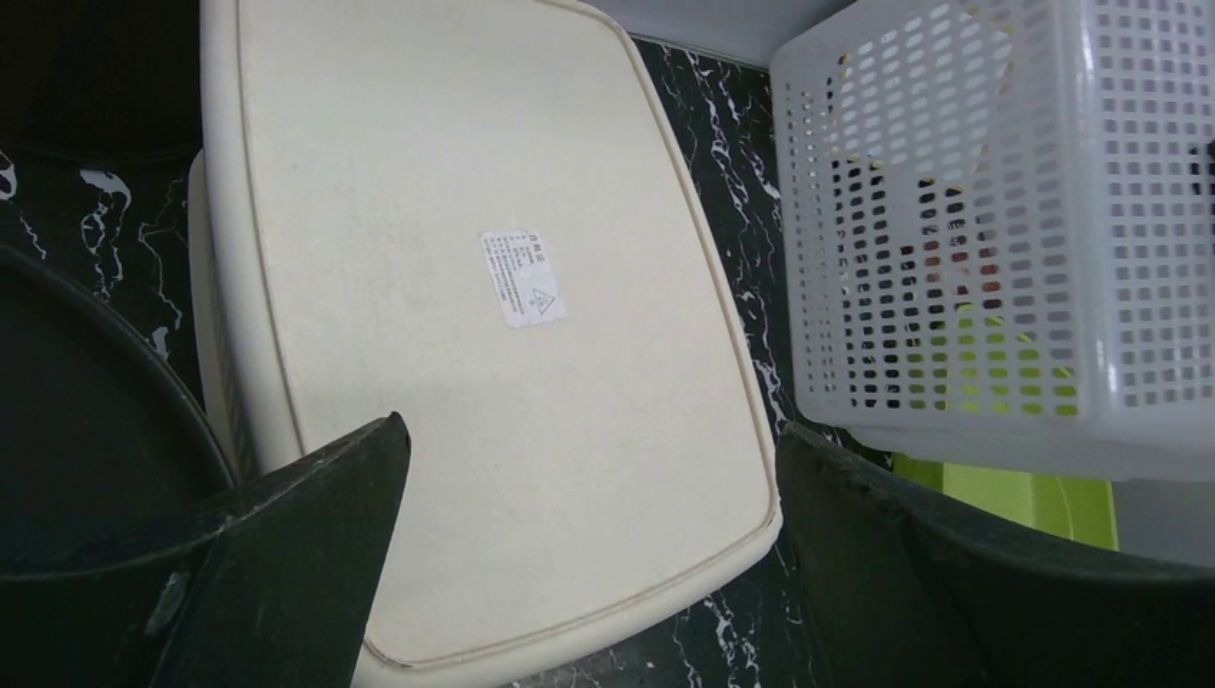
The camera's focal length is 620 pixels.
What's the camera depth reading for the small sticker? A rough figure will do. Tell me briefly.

Somewhere near 0.29 metres.

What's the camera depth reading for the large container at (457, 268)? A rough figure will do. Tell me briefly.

Somewhere near 0.27 metres.

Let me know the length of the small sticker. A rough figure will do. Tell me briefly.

0.05 metres.

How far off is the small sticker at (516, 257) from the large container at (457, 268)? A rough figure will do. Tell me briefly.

Roughly 0.03 metres.

